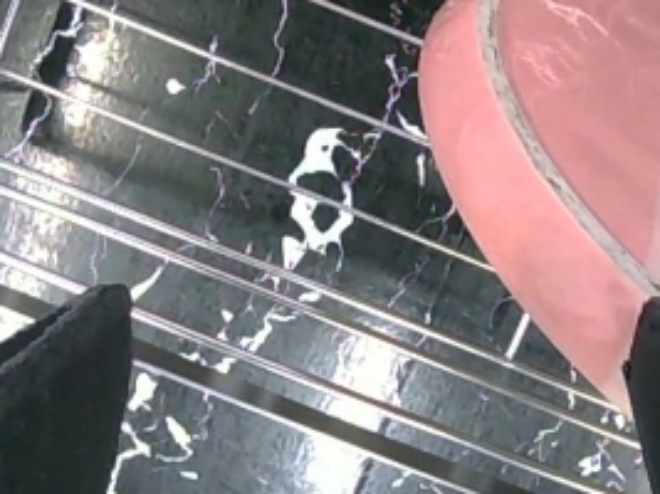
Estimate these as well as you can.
Q: What's the camera's distance to the spot at pixel 325,332? Reply in plain English.
A: It's about 35.2cm away.
Q: Depth reading at the spot at pixel 465,426? Reply in plain English.
A: Somewhere near 35.5cm.
Q: Tell me which of the spot at pixel 218,65 and the spot at pixel 658,70 is more distant from the lens. Reply in plain English.
A: the spot at pixel 218,65
Q: How much is the distance from the spot at pixel 658,70 to the spot at pixel 465,426? Reply in plain English.
A: Close to 18.0cm.
Q: Distance of the spot at pixel 389,1 from the lens? Reply in plain English.
A: The spot at pixel 389,1 sits about 33.0cm away.
Q: I want to know how far the spot at pixel 564,270 is from the camera. Reply in plain English.
A: It's about 15.7cm away.
Q: Please tell me the depth of the spot at pixel 619,356 as seen from the camera. Reply in plain English.
A: Roughly 15.0cm from the viewpoint.
Q: How far is the spot at pixel 325,332 to the spot at pixel 389,1? Reply in plain English.
A: ~11.9cm
